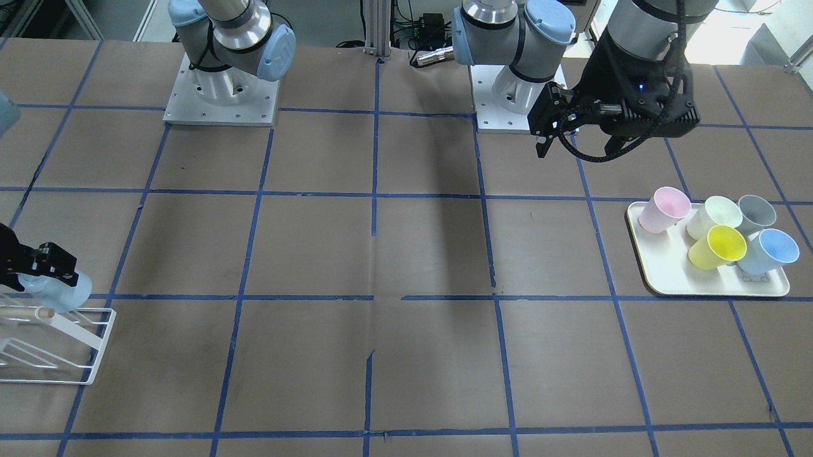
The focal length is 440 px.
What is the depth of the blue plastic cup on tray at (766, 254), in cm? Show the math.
Opposite edges: (758, 237), (775, 271)
Physical span: about 7.1 cm
Apparent span = sqrt((775 - 758)^2 + (271 - 237)^2) = 38 px
Distance = focal length * physical span / apparent span = 440 * 7.1 / 38 = 82.2 cm
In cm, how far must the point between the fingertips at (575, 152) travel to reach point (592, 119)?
8.2
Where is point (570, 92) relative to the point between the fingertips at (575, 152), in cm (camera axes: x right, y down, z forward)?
-3.9, -4.8, -9.1
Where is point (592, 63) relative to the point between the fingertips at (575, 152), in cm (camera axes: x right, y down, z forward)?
-2.8, -6.8, -12.1
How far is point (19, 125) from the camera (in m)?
1.03
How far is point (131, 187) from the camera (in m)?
0.95
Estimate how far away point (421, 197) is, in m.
0.98
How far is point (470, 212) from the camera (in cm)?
95.6
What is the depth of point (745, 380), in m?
0.81
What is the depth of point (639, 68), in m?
0.41
